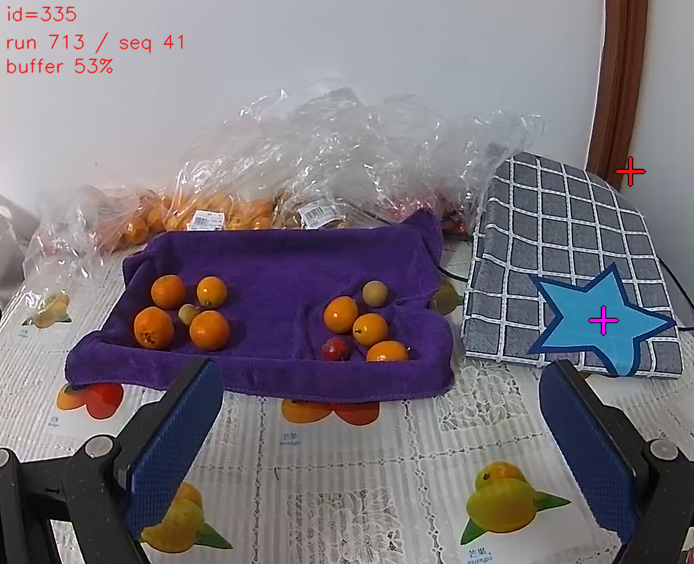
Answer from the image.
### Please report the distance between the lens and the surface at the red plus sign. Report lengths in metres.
0.563 m

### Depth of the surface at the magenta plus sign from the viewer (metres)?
0.360 m

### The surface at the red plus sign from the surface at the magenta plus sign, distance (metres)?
0.380 m

